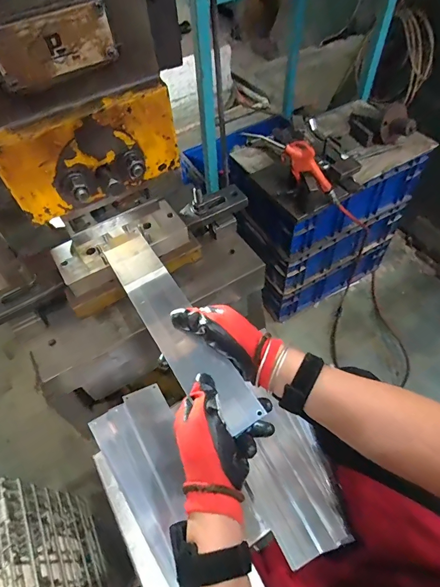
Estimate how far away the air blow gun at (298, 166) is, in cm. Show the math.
Opposite edges: (259, 134), (336, 200)
Physical size: about 22.5 cm
Size in the image = sqrt((336 - 259)^2 + (200 - 134)^2) = 101 px
Focal length: about 370 px
Depth = focal length * physical size / size in the image = 370 * 22.5 / 101 = 82.4 cm
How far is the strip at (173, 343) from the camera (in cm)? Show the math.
Opposite edges: (113, 246), (244, 430)
Physical size: about 28.1 cm
Size in the image = sqrt((244 - 113)^2 + (430 - 246)^2) = 226 px
Depth = focal length * physical size / size in the image = 370 * 28.1 / 226 = 46.0 cm
